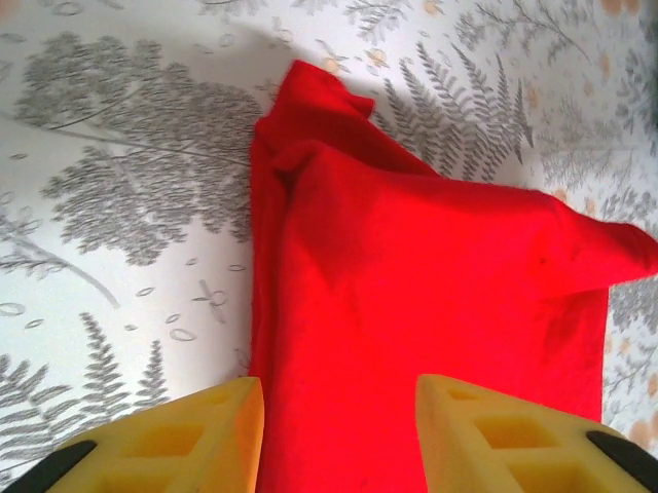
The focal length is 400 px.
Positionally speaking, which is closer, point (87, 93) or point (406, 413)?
point (87, 93)

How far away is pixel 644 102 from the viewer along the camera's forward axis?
1.253 feet

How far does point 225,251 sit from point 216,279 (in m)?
0.013

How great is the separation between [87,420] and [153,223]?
0.257ft

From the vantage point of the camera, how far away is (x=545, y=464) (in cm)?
5.8

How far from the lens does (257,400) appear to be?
8.8 cm

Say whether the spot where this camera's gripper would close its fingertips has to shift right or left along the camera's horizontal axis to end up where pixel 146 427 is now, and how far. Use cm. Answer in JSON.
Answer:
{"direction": "left", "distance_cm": 3.4}

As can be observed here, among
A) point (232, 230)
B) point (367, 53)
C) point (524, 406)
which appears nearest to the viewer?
point (524, 406)

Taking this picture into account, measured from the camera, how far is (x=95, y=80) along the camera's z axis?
15.2cm

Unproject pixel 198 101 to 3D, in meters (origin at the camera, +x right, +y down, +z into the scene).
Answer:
(-0.058, -0.063, 0.172)

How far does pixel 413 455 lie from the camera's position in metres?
0.189

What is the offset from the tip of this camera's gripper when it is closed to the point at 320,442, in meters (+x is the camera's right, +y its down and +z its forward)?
(-0.007, 0.046, 0.071)

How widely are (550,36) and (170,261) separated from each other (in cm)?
32.3

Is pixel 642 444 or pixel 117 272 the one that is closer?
pixel 117 272

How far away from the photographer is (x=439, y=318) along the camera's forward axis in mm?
192

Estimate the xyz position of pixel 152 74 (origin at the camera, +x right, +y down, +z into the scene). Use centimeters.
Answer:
(-7.4, -7.1, 16.3)

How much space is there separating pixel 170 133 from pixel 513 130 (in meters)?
0.228

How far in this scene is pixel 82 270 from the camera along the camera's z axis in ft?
0.488

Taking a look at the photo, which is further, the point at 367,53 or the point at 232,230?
the point at 367,53

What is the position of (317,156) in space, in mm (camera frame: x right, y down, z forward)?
(-6, -35, 157)

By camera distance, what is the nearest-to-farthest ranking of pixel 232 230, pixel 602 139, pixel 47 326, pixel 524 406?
pixel 524 406 → pixel 47 326 → pixel 232 230 → pixel 602 139

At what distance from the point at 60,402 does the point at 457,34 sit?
0.285 meters

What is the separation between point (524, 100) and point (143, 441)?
0.312 meters

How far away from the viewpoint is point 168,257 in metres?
0.164

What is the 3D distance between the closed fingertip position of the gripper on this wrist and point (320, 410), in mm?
78

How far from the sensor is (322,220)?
6.17 inches

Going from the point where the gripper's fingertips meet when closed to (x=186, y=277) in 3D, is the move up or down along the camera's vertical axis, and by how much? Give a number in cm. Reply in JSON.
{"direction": "up", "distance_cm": 2.1}
